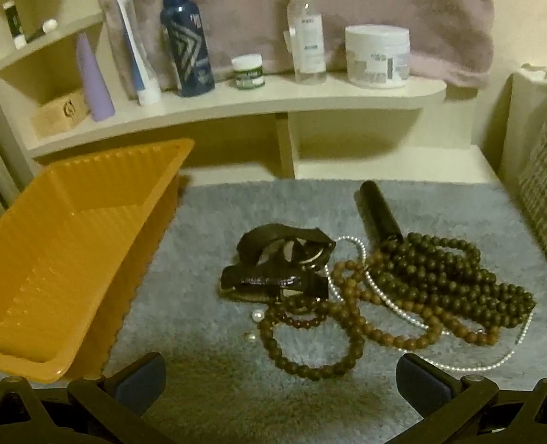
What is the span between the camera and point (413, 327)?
8.85 inches

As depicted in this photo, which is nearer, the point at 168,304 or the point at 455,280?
the point at 455,280

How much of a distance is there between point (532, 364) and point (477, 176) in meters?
0.234

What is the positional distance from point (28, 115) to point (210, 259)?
1.111 feet

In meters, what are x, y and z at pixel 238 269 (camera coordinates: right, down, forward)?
(-0.024, 0.032, 0.240)

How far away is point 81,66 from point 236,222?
0.861ft

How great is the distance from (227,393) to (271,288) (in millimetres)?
81

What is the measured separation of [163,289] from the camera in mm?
287

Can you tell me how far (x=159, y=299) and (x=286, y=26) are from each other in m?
0.298

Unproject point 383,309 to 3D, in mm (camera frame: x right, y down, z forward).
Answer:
(78, 61, 241)

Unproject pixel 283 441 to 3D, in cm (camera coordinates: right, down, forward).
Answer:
(0.5, 12.7, 18.2)

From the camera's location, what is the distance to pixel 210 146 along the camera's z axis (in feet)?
1.489

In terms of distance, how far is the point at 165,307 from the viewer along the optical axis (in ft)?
0.894

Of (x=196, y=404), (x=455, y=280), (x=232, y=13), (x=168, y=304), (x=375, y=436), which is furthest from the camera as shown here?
(x=232, y=13)

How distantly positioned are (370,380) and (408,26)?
336 mm

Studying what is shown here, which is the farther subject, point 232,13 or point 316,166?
point 316,166

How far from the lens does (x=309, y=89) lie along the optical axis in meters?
0.332

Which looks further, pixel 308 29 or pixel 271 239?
pixel 308 29

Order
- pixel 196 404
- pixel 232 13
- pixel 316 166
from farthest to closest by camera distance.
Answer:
pixel 316 166 > pixel 232 13 > pixel 196 404

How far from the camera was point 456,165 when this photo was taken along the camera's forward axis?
1.245 ft

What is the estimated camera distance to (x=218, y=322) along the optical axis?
254 millimetres

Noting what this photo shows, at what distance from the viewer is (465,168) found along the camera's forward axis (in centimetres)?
37.2

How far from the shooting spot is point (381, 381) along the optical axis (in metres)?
0.200
